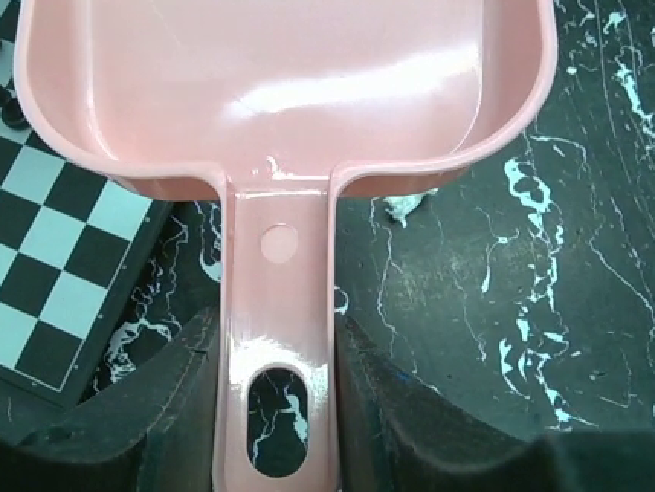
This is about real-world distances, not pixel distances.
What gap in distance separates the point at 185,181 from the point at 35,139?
0.333 meters

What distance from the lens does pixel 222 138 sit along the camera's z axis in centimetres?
17.2

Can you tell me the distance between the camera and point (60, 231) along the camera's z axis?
395 millimetres

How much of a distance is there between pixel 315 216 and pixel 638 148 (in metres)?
0.367

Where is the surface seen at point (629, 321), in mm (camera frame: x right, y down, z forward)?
(195, 49, 397)

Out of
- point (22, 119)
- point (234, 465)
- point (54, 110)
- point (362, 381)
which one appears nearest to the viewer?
point (362, 381)

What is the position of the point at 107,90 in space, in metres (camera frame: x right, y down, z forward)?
(-0.065, -0.046, 0.174)

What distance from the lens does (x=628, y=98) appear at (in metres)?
0.439

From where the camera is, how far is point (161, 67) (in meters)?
0.176

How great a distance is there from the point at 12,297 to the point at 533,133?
0.375m

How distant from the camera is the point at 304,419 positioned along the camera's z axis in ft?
1.252

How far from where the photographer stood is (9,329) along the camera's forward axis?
37.8cm

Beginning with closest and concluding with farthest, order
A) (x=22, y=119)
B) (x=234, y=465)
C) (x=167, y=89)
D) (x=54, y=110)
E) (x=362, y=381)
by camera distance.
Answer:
(x=362, y=381), (x=234, y=465), (x=54, y=110), (x=167, y=89), (x=22, y=119)

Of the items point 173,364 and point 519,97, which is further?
point 519,97

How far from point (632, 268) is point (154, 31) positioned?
351 mm

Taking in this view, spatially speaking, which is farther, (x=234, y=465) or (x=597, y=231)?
(x=597, y=231)

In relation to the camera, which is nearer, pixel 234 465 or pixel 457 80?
pixel 234 465

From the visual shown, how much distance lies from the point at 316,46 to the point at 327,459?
0.116m

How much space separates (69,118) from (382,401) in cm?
12.2

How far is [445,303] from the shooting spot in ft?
1.316

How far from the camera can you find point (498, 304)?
40.1 centimetres

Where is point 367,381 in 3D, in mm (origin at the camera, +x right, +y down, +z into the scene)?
(6, 22, 98)

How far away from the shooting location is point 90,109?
0.171 meters
